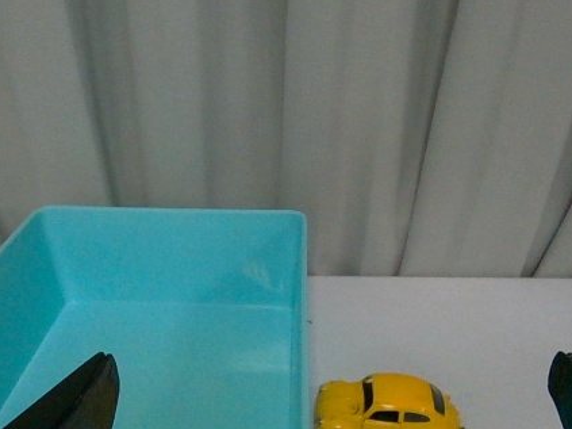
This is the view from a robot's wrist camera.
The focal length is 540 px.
Quick one: the surface at (198, 168) or the yellow beetle toy at (390, 410), which is farther out from the camera? Tell me briefly.
=> Looks like the surface at (198, 168).
Let me know the depth of the surface at (476, 145). Tell me briefly.
=> About 488 millimetres from the camera.
Which is farther out, the surface at (507, 357) or the surface at (380, 395)? Tell me briefly.
=> The surface at (507, 357) is deeper.
Checking: how far is the surface at (538, 217) from my camera right now? Tell me briefly.
=> I'd estimate 536 millimetres.
Which sits further from the lens, the surface at (494, 62) or the surface at (142, 305)? Tell me briefly.
=> I think the surface at (142, 305).
Please determine how far apart the yellow beetle toy at (390, 410) and the surface at (142, 305) are. Tell me briefly.
=> approx 266 millimetres
Determine the distance from the surface at (198, 168) to the surface at (494, 62). Tell me briefly.
=> roughly 270 millimetres
